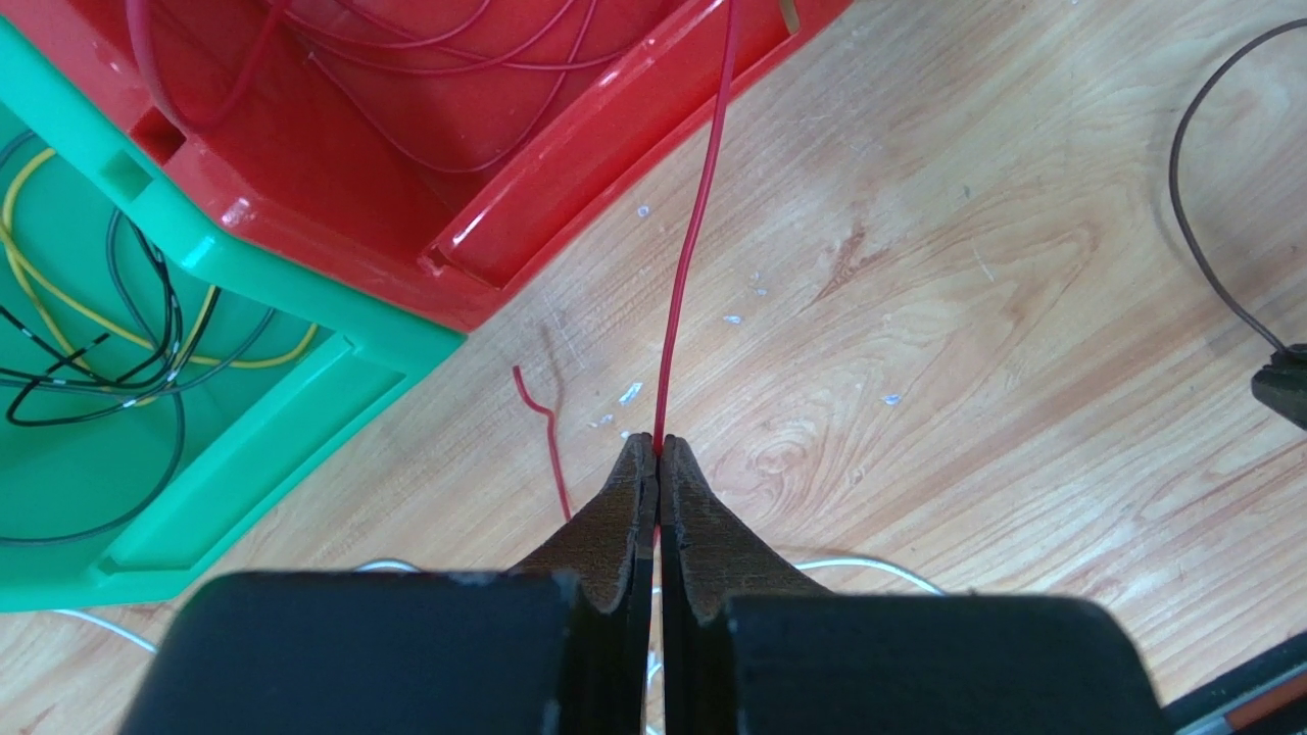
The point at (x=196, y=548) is 34 mm above the tabletop.
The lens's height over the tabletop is 191 mm.
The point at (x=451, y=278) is 46 mm above the tabletop.
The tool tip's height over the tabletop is 54 mm.
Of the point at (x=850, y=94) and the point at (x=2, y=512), the point at (x=850, y=94) is lower.
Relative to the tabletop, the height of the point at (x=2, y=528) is 54 mm.
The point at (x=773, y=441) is 0 mm above the tabletop.
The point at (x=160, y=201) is 79 mm above the tabletop.
